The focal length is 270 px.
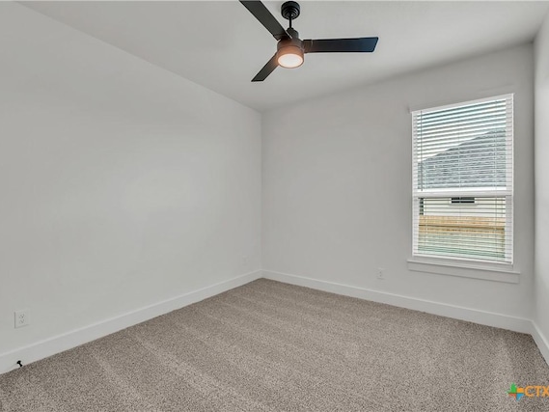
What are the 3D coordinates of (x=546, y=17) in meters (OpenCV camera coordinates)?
(1.99, -1.37, 1.96)

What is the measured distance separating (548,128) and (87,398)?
11.7ft

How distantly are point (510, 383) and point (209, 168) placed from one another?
332 cm

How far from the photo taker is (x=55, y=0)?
6.39 feet

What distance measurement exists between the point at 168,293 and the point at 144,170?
1.33 metres

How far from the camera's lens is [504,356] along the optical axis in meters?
2.02

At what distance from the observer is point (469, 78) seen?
2.61 metres

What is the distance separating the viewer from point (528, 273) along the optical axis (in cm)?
238

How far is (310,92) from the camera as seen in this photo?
3.46 metres

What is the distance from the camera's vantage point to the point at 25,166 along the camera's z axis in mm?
2034

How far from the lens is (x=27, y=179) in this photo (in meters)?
2.04

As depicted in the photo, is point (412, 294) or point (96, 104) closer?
point (96, 104)

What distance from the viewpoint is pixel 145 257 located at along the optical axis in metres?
2.79

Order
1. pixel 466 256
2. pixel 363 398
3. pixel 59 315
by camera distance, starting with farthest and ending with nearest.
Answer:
pixel 466 256 > pixel 59 315 > pixel 363 398

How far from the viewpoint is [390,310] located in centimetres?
294

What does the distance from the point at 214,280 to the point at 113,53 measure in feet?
8.59

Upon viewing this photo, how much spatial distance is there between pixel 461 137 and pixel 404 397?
7.76ft

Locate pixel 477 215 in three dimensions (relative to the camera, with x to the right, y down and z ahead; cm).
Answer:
(196, 9, 262)

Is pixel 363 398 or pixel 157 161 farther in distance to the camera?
pixel 157 161

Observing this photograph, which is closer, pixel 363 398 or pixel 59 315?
pixel 363 398

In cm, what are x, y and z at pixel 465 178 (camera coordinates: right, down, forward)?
(189, -28, 267)

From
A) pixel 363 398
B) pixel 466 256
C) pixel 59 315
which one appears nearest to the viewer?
pixel 363 398

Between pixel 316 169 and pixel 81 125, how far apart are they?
8.43 feet
